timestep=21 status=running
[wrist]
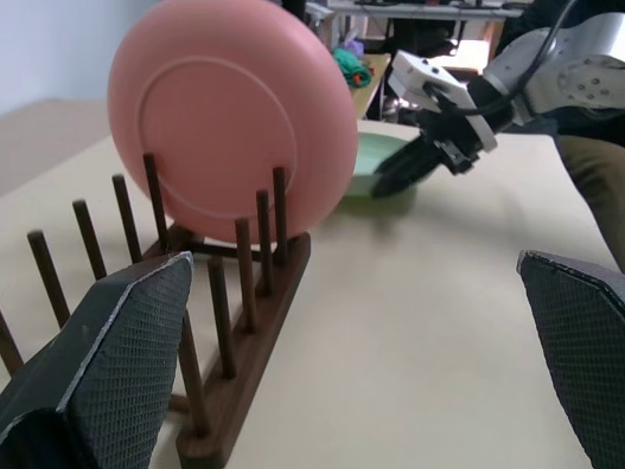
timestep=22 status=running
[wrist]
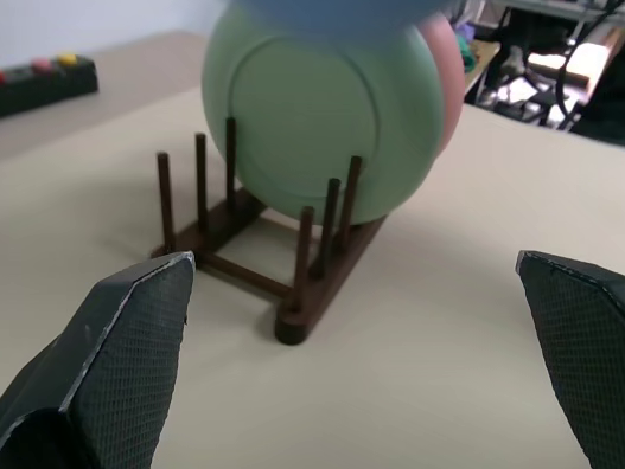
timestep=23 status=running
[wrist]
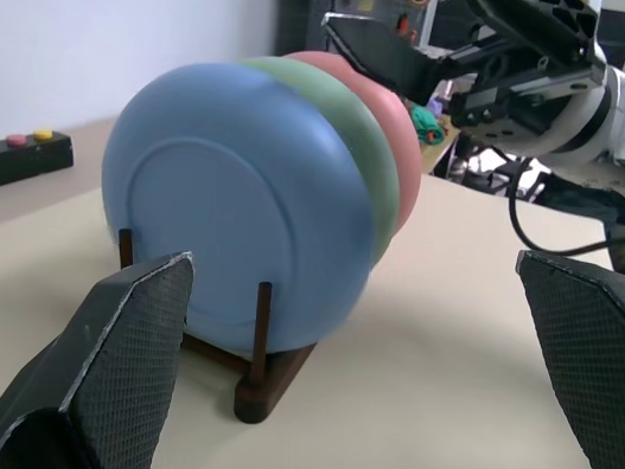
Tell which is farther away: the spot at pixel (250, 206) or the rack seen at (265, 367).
the rack seen at (265, 367)
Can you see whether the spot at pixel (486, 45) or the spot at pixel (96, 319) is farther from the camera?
the spot at pixel (486, 45)
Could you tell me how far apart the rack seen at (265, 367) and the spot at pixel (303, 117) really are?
about 6.4 inches
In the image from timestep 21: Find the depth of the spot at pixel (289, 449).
about 9.4 inches
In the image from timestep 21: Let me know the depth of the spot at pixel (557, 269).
about 3.4 inches
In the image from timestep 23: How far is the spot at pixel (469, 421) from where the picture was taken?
about 12.3 inches
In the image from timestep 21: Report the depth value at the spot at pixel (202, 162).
about 13.7 inches
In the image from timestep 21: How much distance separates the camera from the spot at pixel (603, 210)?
about 32.9 inches
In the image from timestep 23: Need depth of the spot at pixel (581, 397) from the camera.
about 3.0 inches
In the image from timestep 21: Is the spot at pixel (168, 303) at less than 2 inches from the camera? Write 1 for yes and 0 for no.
0
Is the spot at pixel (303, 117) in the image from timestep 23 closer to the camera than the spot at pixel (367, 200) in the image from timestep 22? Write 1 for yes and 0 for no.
1
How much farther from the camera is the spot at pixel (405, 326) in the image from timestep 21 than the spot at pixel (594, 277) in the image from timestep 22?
9.5 inches
